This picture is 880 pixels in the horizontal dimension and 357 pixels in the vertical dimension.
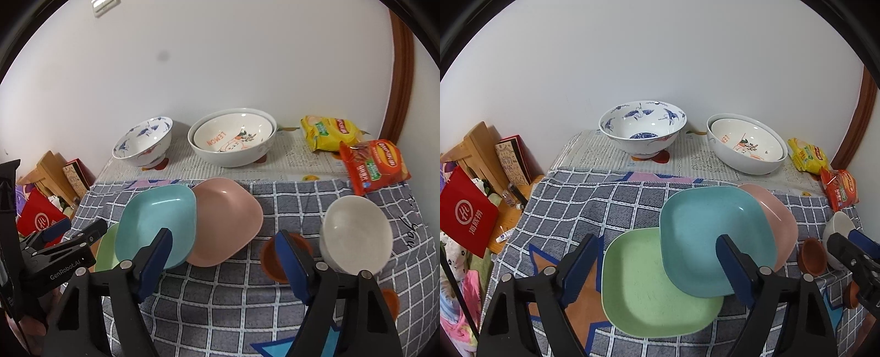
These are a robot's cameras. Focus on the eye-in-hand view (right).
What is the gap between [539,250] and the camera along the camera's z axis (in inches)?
7.75

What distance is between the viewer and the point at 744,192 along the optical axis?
0.712 feet

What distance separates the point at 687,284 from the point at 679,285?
1.4 centimetres

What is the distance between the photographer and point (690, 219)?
22.3 cm

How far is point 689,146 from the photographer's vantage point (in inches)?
15.48

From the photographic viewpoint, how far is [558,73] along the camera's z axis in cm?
31.5

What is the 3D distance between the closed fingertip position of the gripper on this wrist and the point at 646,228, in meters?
0.098

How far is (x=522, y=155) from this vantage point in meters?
0.500

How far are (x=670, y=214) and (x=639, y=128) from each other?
26.6cm

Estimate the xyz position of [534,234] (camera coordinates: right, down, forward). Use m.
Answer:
(-0.210, 0.074, 0.228)

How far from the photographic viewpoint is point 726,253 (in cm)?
9.0

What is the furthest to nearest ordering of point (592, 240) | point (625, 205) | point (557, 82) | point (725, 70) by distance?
point (557, 82) → point (725, 70) → point (625, 205) → point (592, 240)

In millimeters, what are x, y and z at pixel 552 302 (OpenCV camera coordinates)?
(-42, 44, 47)

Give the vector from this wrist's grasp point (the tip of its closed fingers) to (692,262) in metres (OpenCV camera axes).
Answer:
(0.042, 0.052, 0.060)

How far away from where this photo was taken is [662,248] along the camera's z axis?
0.177 m

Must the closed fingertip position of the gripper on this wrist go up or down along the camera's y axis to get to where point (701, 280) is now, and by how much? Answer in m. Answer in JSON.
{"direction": "down", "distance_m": 0.067}

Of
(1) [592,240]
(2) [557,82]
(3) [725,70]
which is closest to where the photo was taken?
(1) [592,240]

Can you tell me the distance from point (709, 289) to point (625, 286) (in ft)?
0.352

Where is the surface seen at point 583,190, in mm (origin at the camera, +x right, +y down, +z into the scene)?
(-139, -2, 295)

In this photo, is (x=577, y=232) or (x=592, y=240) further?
(x=577, y=232)

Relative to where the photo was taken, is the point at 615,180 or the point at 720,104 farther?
the point at 720,104

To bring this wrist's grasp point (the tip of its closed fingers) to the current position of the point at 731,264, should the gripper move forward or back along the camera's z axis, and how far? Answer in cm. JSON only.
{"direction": "back", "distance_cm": 4.8}

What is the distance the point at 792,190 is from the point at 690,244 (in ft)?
0.911

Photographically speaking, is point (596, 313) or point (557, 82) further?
point (557, 82)

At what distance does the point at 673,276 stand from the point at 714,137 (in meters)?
0.253

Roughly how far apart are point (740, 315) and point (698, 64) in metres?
0.475

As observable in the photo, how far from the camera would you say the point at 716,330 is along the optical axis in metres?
0.146
